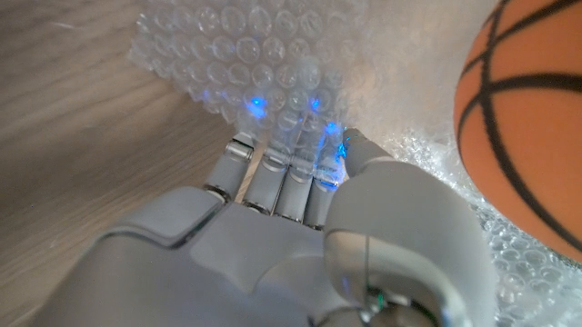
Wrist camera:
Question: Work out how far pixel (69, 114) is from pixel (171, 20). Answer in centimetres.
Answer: 7.2

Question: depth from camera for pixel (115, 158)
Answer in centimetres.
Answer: 13.3

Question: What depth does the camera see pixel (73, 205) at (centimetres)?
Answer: 13.4

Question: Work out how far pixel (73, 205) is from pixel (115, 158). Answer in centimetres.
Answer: 4.1

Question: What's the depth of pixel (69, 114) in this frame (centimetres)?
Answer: 10.7

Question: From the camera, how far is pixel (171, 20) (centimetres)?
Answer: 10.0

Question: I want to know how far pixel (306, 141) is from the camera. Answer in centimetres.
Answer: 12.3

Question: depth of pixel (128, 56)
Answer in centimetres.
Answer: 10.8

